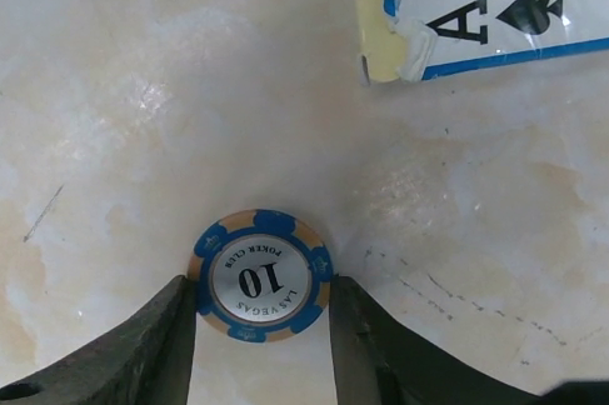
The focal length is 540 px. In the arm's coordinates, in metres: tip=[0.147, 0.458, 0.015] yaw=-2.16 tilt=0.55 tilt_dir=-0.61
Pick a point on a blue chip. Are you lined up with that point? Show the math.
Blue chip: at (259, 268)
Where the gripper would land: (266, 284)
Error right in the image ≈ -0.003 m
Error up in the image ≈ 0.006 m
Image right, in the arm's axes = (cos(yaw), sin(yaw)) = (cos(-2.16), sin(-2.16)) = (-0.556, -0.831)
Image up, in the arm's axes = (-sin(yaw), cos(yaw)) = (0.831, -0.556)
Move = error right · image right + error up · image up = -0.003 · (-0.556, -0.831) + 0.006 · (0.831, -0.556) = (0.007, -0.001) m
Goal = tip + move = (0.147, 0.458) + (0.007, -0.001) = (0.154, 0.457) m
Length of the move = √(0.007² + (-0.001)²) = 0.007 m
Lined up (within 0.02 m)? 0.007 < 0.02, so yes
